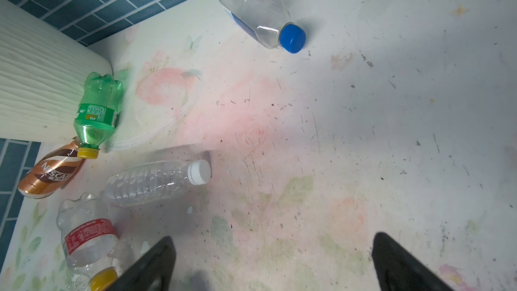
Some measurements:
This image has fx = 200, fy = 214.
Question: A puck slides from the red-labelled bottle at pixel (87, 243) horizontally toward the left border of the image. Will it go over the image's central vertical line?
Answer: no

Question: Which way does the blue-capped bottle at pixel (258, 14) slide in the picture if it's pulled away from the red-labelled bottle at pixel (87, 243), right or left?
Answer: right

